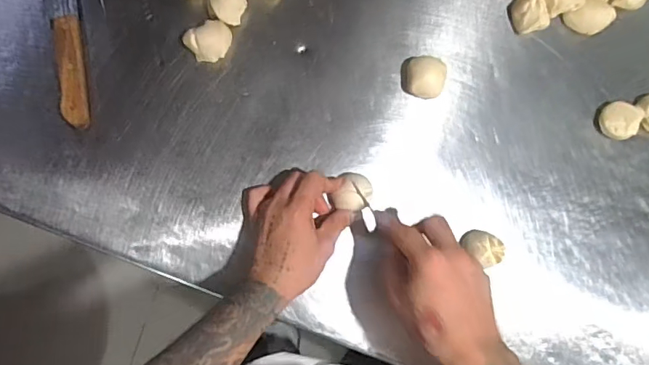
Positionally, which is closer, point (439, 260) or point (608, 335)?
point (439, 260)

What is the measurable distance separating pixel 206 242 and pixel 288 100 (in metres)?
0.184

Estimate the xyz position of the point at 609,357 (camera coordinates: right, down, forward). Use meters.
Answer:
(0.320, 0.196, 0.597)

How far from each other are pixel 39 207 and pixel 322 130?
319 millimetres

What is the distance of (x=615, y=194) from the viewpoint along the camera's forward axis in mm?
610

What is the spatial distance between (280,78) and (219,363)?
12.25 inches

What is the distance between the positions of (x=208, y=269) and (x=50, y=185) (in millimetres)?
195

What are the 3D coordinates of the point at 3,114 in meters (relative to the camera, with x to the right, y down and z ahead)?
(-0.350, -0.074, 0.524)

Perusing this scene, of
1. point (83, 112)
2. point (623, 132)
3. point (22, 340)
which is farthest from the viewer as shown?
point (22, 340)

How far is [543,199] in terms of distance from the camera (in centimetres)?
60.1

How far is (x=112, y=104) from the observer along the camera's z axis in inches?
21.54

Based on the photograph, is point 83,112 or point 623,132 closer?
point 83,112

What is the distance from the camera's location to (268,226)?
0.495m

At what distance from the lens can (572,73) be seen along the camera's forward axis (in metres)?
0.618

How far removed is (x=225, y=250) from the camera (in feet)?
1.789

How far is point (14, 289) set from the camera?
1.451m

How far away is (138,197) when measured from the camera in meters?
0.541

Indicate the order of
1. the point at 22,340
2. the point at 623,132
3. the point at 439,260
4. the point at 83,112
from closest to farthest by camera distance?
1. the point at 439,260
2. the point at 83,112
3. the point at 623,132
4. the point at 22,340

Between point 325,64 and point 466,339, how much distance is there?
0.325 meters

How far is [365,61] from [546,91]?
0.223 metres

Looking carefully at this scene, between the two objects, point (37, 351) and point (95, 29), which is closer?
point (95, 29)

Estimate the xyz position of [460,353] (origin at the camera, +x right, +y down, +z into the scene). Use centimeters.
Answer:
(10.8, 13.6, 41.6)

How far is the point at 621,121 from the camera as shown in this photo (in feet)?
1.921
